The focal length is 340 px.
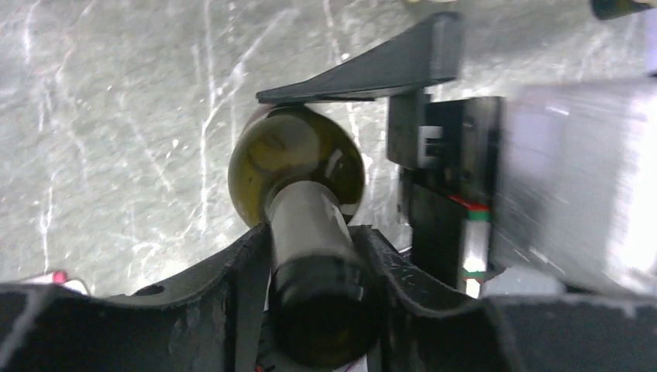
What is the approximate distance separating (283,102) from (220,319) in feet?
0.446

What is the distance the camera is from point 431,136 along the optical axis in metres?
0.165

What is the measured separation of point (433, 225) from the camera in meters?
0.153

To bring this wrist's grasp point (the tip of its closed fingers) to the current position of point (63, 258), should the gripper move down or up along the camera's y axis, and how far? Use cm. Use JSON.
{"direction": "down", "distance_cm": 4.7}

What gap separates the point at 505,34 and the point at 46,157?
55.6 cm

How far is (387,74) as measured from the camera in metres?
0.140

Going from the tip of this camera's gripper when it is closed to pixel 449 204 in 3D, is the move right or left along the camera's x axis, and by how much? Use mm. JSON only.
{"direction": "right", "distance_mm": 57}

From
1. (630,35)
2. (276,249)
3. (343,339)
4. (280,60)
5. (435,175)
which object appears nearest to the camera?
(343,339)

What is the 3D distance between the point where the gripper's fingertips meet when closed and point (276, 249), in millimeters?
40

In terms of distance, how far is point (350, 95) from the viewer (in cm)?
17.0

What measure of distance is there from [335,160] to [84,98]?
26.0 centimetres

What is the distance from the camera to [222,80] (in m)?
0.333

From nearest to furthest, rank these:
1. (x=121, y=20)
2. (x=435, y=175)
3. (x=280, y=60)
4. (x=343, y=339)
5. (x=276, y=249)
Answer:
(x=343, y=339) < (x=276, y=249) < (x=435, y=175) < (x=121, y=20) < (x=280, y=60)

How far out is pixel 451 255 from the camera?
13.7 cm

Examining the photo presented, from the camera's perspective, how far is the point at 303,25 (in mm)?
354

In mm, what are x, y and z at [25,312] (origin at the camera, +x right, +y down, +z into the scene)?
(-30, 13, 33)

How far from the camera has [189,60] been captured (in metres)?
0.319

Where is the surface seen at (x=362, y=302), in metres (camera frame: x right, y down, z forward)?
(0.009, 0.030, 0.089)

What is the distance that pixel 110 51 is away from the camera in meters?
0.293

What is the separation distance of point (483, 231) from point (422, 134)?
2.28 inches

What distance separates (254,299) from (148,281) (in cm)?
29.0

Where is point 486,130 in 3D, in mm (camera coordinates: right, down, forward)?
(63, -23, 133)

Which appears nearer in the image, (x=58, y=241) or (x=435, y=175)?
(x=435, y=175)

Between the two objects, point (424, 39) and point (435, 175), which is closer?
point (424, 39)

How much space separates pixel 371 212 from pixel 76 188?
1.022 feet

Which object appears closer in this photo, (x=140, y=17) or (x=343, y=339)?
(x=343, y=339)

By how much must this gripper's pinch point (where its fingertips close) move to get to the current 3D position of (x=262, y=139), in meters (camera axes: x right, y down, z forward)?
(-0.026, -0.041, 0.016)
